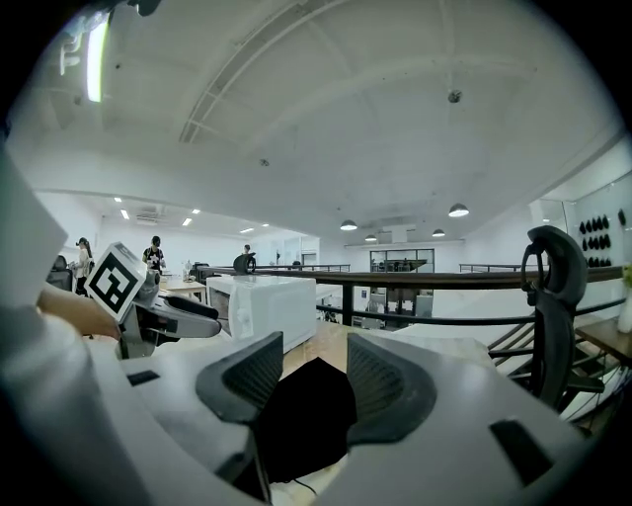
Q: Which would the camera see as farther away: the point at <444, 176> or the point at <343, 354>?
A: The point at <444, 176> is the more distant one.
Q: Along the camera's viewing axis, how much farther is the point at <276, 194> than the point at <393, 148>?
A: Close to 93 centimeters.
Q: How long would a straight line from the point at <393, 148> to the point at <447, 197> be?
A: They're about 270 centimeters apart.
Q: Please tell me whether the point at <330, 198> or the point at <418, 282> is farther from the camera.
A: Farther: the point at <330, 198>
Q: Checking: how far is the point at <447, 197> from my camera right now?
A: It's about 348 centimeters away.
